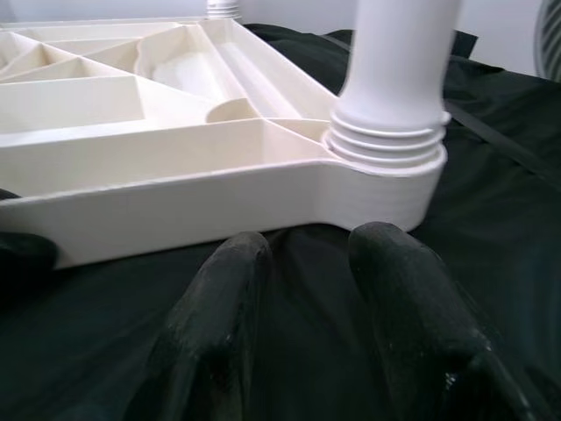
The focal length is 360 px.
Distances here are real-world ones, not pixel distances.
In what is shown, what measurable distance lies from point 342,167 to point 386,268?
0.080m

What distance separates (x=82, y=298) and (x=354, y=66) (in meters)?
0.141

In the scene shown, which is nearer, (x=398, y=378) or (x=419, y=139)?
(x=398, y=378)

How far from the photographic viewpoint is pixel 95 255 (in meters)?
0.147

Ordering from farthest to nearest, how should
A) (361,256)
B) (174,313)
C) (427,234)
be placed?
(427,234)
(361,256)
(174,313)

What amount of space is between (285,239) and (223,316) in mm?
105

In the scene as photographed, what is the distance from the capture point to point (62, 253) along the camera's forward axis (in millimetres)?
141

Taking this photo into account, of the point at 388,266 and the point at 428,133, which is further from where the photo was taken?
the point at 428,133

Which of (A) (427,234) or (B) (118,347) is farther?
(A) (427,234)

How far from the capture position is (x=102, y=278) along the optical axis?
0.146 m

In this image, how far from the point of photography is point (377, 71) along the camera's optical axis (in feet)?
0.430

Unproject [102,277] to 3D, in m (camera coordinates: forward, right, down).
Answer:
(0.146, -0.074, 0.029)

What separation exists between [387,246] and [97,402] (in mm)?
103

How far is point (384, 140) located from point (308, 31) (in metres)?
0.489

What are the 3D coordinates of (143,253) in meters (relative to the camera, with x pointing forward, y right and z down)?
(0.155, -0.060, 0.020)

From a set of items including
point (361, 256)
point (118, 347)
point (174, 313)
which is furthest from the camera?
point (118, 347)

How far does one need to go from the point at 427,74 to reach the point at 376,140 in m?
0.030

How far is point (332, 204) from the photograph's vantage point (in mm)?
160

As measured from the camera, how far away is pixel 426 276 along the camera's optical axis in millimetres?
66

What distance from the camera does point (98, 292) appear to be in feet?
0.461

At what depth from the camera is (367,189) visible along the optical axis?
0.484ft

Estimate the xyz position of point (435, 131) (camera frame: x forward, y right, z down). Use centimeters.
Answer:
(14.1, 6.4, -3.2)

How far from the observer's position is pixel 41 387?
0.115 metres
